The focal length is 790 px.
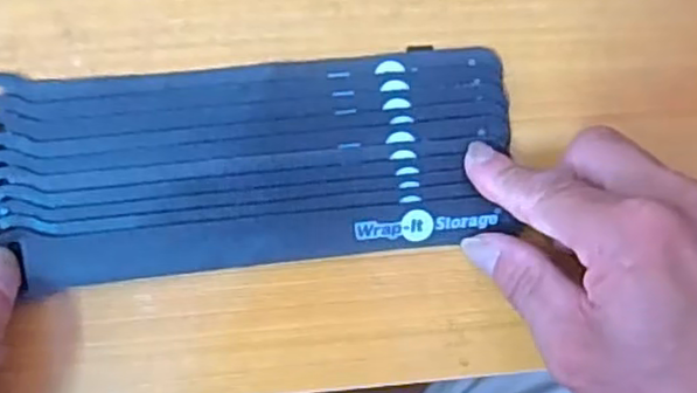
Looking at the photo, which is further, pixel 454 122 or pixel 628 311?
pixel 454 122

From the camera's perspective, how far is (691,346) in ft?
0.77

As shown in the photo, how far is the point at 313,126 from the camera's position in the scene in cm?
30.7

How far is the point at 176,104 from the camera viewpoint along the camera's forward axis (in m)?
0.30

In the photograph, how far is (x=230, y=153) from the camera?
30.4 cm

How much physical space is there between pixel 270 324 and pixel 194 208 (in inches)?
2.08

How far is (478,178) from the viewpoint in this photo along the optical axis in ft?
0.98

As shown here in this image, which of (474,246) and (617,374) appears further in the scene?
(474,246)

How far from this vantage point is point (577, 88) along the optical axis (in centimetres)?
32.1

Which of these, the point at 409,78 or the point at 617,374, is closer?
the point at 617,374

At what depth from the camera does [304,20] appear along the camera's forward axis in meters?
0.31

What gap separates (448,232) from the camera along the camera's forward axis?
0.31 metres

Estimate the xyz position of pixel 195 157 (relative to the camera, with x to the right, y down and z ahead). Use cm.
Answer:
(-5.7, -1.4, 30.2)

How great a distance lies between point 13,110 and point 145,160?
0.166 ft

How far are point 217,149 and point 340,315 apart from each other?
0.08 m

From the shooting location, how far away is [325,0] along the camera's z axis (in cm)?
31.3

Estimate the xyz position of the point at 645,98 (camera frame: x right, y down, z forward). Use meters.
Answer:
(0.121, -0.039, 0.321)

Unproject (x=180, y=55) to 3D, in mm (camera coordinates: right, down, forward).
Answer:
(-64, -53, 307)

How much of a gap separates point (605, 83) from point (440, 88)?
0.07m

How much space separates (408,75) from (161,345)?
14.0 cm

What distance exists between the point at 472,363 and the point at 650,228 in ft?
0.33
